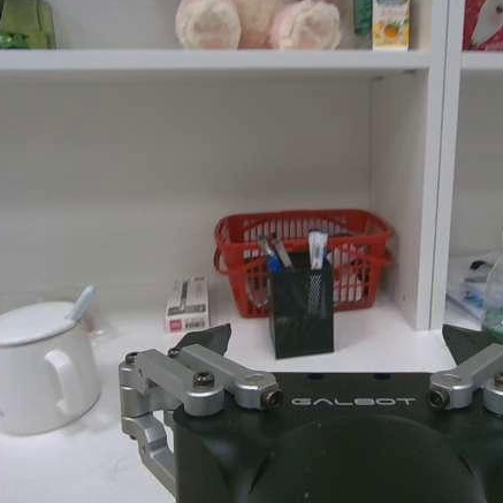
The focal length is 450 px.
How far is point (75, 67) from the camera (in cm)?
44.8
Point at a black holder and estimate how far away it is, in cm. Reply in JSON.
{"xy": [300, 309], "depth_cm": 51.6}
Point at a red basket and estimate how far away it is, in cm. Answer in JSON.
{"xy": [300, 252], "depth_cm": 58.4}
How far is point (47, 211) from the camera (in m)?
0.700
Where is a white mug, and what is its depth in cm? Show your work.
Position in the image: (37, 365)
Endpoints: (35, 302), (53, 429)
Size in the image = sqrt((53 - 35)^2 + (429 - 302)^2) = 128 px
Actual size: about 12.3 cm
Distance = focal length * actual size / size in the image = 450 * 12.3 / 128 = 43.2 cm
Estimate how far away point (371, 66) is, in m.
0.493
